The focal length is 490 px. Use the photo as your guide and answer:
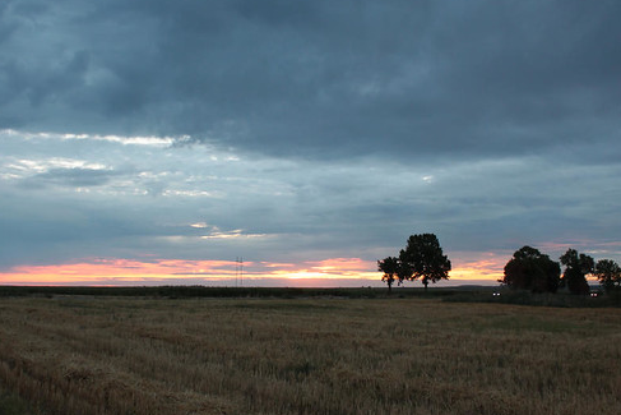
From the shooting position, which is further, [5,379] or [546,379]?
[546,379]

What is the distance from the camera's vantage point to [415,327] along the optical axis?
2478 centimetres

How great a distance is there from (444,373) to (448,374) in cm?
9

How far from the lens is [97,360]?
1256cm

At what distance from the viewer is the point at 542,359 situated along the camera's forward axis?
14561 millimetres

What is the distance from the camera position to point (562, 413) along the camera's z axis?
28.0 ft

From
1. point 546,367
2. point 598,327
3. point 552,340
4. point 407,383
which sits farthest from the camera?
point 598,327

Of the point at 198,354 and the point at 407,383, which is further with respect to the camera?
the point at 198,354

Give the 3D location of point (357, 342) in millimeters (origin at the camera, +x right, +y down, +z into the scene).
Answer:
(1719, 4981, 17769)

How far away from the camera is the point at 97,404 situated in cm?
825

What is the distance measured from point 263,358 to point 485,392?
641 centimetres

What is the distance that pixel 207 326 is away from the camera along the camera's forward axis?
74.7ft

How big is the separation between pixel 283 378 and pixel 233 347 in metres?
4.70

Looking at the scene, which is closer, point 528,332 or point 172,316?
point 528,332

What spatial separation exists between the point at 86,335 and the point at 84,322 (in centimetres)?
647

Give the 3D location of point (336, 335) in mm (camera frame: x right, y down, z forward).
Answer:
(1046, 5312, 20071)

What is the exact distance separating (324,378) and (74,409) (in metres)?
5.71

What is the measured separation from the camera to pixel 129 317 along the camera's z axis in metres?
28.3

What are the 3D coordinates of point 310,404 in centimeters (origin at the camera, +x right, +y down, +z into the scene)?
(0, 368, 900)

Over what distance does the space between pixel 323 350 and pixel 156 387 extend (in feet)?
24.7

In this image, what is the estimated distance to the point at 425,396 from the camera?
9.96 meters

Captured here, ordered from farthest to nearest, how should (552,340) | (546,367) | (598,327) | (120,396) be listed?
1. (598,327)
2. (552,340)
3. (546,367)
4. (120,396)

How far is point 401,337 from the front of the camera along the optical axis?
1961 cm
